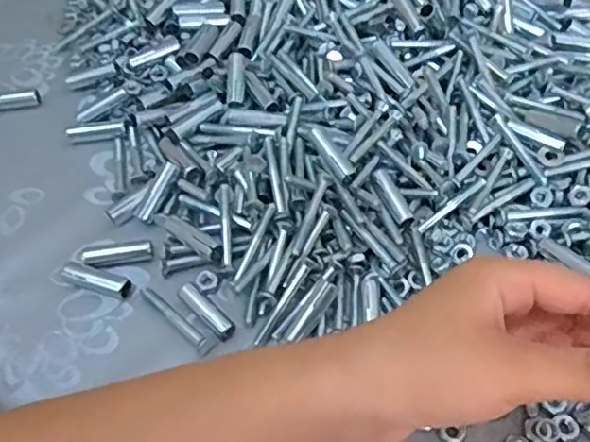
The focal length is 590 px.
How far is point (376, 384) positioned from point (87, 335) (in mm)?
192

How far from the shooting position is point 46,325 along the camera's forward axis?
340 mm

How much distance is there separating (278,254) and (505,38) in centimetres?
23.7

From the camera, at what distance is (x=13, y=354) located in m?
0.334

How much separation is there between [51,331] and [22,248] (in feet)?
0.214

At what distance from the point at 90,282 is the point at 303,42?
23.8cm

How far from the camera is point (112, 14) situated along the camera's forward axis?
1.579ft

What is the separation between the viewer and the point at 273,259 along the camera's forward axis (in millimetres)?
346

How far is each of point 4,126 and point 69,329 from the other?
0.178 m

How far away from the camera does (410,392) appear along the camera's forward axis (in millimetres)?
207

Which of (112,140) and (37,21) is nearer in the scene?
(112,140)

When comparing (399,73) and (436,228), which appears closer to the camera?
(436,228)

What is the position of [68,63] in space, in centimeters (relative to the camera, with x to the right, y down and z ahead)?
(-17.4, -12.2, 47.1)

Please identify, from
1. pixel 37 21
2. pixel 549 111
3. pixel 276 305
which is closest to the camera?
pixel 276 305

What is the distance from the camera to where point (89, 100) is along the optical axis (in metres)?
0.439

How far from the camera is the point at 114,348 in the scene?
331 mm

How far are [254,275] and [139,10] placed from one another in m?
0.262

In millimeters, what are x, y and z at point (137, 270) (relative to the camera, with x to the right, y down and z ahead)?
(-93, 29, 357)

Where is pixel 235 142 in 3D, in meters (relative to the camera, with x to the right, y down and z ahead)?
(-0.039, -0.052, 0.395)

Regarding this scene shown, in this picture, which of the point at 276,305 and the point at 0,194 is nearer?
the point at 276,305

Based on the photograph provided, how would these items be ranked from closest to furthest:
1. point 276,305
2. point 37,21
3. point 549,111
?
point 276,305
point 549,111
point 37,21

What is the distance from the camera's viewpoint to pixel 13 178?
403mm

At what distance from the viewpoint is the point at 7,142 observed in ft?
1.383
